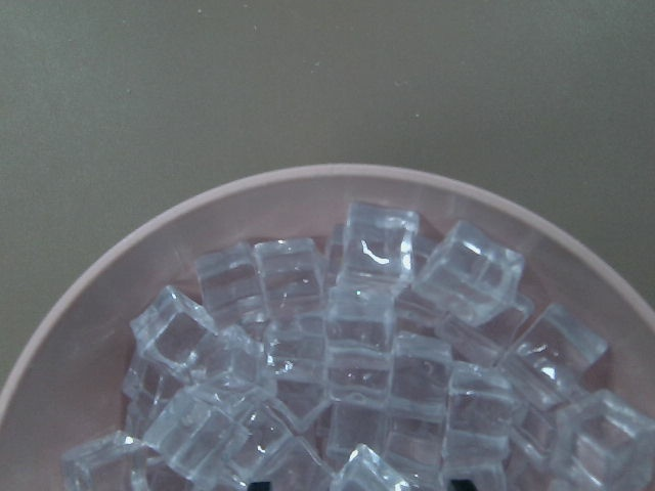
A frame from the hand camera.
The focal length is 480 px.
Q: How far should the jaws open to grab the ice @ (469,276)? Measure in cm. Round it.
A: Close to 3 cm.
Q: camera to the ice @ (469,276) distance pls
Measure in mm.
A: Around 152 mm.
